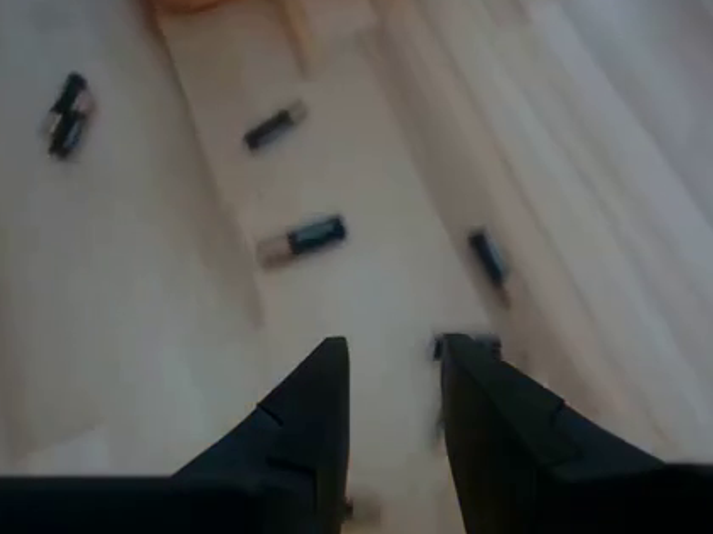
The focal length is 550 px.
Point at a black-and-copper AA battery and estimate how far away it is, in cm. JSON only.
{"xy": [320, 234], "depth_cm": 29.4}
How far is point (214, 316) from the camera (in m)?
0.288
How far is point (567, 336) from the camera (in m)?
0.287
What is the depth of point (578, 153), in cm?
32.6
